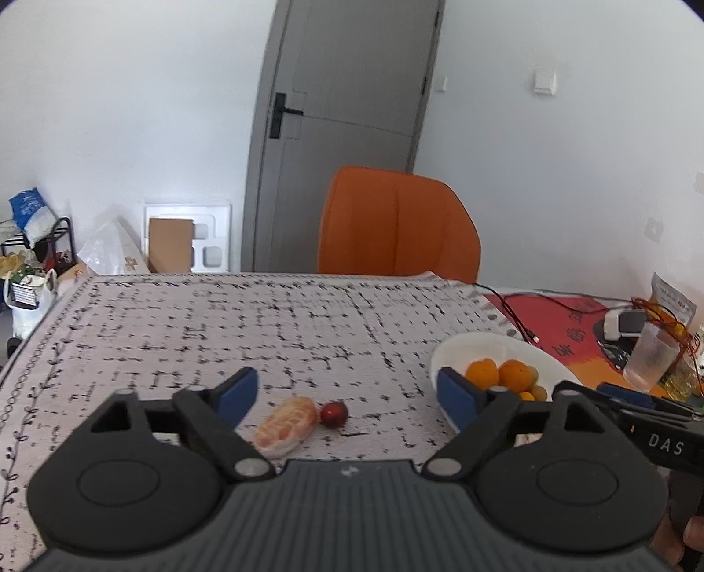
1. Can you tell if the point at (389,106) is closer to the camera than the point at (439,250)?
nope
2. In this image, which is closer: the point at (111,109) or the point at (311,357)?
point at (311,357)
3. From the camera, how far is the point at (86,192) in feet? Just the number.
4.0
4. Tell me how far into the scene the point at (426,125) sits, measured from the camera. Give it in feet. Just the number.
5.2
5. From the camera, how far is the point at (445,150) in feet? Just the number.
4.7
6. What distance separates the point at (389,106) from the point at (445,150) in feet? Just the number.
1.3
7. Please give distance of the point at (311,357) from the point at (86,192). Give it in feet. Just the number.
5.6
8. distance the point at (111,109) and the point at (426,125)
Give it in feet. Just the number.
5.4
